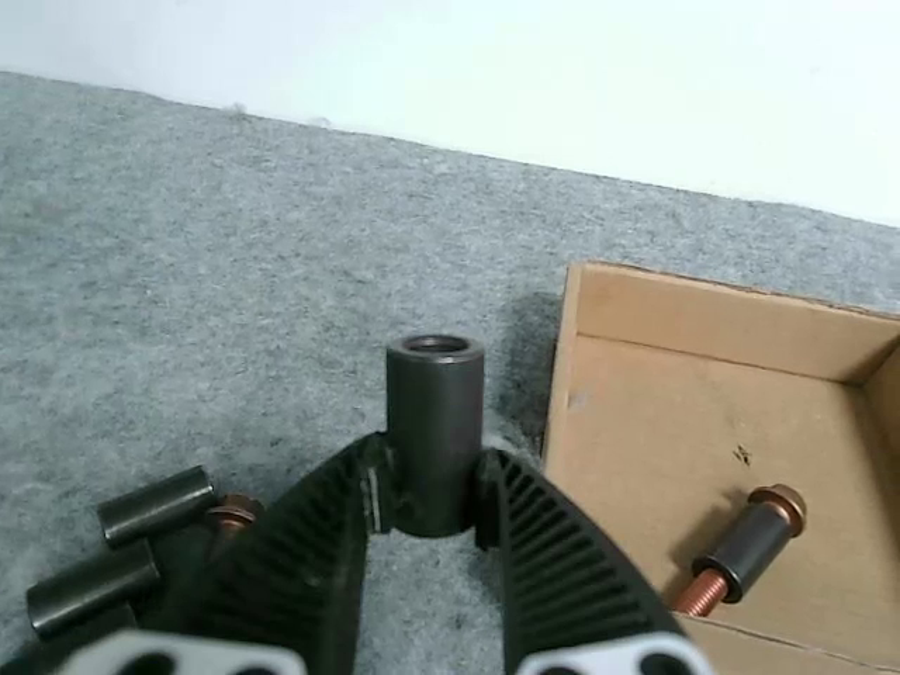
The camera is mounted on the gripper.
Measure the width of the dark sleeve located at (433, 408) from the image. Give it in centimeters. ~1.9 cm
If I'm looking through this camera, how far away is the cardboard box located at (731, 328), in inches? ~11.6 in
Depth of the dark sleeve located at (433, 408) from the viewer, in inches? ~4.7 in
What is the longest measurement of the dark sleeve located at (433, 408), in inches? ~1.6 in
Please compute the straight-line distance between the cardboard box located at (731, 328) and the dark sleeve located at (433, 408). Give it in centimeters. ~21.7 cm
